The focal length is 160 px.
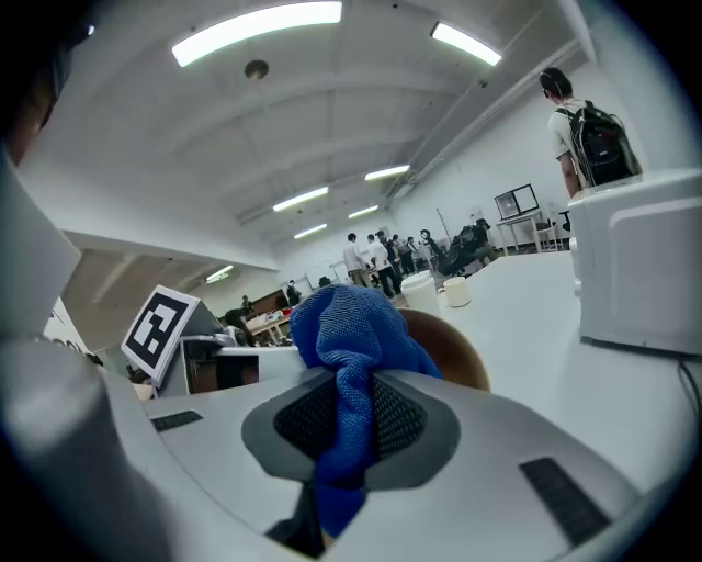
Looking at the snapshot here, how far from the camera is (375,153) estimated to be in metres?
3.560

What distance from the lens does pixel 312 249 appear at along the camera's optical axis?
571.1cm

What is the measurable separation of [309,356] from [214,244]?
3.603 m

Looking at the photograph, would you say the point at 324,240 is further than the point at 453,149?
Yes

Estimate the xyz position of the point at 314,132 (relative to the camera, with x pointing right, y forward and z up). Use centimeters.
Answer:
(-76.0, 240.3, 279.2)

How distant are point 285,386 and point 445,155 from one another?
5029 mm

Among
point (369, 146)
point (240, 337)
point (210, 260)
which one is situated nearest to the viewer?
point (240, 337)

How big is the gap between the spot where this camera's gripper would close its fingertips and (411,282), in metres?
0.345

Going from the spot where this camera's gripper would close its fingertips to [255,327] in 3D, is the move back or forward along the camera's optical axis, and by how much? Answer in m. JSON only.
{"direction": "forward", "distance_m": 2.322}

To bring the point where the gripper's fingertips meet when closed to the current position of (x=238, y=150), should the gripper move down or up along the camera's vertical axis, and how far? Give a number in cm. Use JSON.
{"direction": "up", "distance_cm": 231.3}

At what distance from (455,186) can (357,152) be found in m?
2.630

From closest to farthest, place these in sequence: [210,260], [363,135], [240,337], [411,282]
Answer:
[240,337]
[411,282]
[210,260]
[363,135]

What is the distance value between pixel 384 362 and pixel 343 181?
5.022 meters

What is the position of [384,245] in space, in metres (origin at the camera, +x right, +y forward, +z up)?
(0.733, 4.087, 0.953)

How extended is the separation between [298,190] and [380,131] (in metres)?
2.439

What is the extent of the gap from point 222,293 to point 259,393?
6.527 meters

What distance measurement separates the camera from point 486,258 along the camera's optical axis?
2214 millimetres

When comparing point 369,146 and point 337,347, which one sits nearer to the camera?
point 337,347

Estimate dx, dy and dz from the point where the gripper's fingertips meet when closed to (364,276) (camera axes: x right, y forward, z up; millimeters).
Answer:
(224, 3703, 216)

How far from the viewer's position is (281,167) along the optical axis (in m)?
2.904

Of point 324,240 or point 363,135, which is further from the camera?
point 324,240

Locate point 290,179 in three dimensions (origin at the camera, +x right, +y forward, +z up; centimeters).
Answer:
(-152.1, 336.6, 242.1)

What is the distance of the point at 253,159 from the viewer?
93.84 inches

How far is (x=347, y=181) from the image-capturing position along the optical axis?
425.2cm

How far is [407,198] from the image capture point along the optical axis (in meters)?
5.415

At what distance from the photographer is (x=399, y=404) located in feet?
0.218

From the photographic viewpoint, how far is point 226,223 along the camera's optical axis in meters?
3.123
